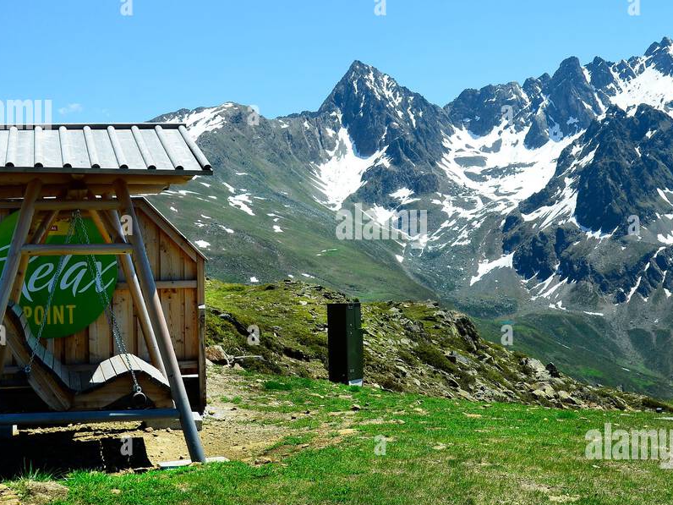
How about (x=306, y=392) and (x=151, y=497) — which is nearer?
(x=151, y=497)

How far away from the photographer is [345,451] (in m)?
20.1

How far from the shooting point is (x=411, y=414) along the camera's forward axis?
27.3 m

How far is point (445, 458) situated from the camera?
1936 cm

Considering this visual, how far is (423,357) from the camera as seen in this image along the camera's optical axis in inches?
2176

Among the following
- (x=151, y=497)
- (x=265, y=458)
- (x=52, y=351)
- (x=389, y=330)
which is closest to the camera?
(x=151, y=497)

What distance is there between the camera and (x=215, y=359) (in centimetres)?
3558

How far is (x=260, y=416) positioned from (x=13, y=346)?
8226mm

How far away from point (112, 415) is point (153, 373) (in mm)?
3000

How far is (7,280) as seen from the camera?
1820 centimetres

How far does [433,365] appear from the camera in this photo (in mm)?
54742

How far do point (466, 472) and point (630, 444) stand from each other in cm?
694

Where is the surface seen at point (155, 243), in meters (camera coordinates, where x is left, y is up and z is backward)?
(5.68, 0.29, -27.78)

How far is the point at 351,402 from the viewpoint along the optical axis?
29.8 metres

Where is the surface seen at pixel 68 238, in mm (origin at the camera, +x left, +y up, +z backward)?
(6576, 346, -21707)

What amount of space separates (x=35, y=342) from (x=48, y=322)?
2.84 m

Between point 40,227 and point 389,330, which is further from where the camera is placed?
point 389,330

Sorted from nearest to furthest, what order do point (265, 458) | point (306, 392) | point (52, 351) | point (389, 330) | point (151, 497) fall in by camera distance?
1. point (151, 497)
2. point (265, 458)
3. point (52, 351)
4. point (306, 392)
5. point (389, 330)

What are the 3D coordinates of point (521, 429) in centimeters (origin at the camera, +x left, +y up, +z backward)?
(-540, -517, -2507)

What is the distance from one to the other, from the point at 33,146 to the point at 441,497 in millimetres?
10940

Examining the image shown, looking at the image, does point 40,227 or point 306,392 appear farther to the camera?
point 306,392

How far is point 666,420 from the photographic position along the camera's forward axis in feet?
93.3

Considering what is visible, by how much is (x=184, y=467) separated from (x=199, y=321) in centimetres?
949
